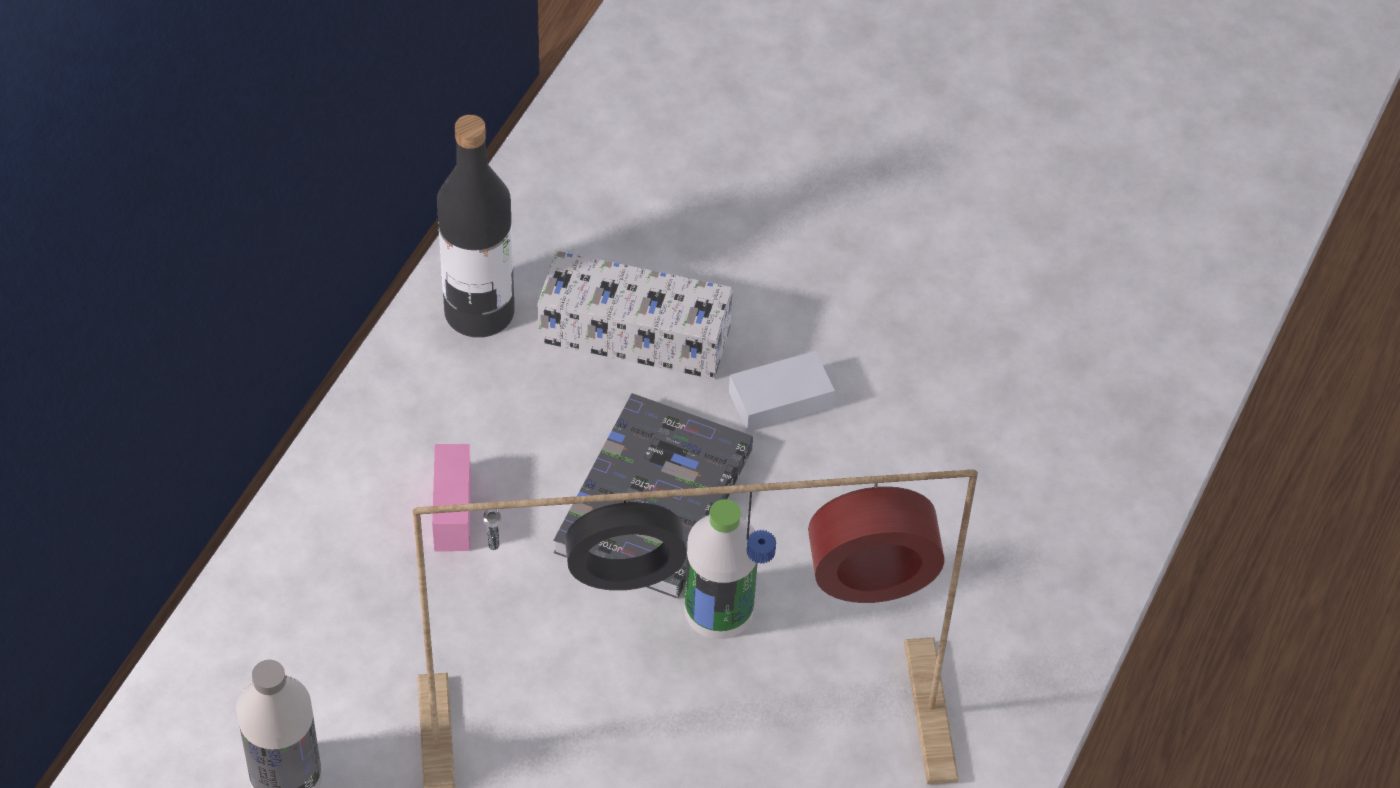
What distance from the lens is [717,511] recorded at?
287.2cm

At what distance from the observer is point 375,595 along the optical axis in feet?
9.887

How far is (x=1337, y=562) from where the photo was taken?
13.137ft

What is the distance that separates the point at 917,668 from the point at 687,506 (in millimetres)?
292

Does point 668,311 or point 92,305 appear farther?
point 92,305

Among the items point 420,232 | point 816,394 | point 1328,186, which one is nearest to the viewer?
point 816,394

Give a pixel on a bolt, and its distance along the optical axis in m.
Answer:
(492,527), 2.583 m

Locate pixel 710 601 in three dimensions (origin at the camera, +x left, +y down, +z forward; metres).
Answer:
(-0.010, 0.204, 2.941)

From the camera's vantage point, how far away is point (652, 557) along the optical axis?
2658mm

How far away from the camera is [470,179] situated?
302.7 centimetres

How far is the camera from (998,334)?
3.230 metres

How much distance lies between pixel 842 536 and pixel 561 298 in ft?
2.155

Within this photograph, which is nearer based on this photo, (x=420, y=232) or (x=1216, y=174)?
(x=1216, y=174)

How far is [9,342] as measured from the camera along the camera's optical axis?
3.226m

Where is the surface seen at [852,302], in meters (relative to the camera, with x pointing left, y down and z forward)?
(-0.166, -0.099, 3.249)

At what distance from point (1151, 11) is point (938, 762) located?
3.458 ft

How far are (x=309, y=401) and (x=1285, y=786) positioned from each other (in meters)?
1.405

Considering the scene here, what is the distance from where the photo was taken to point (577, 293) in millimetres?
3157
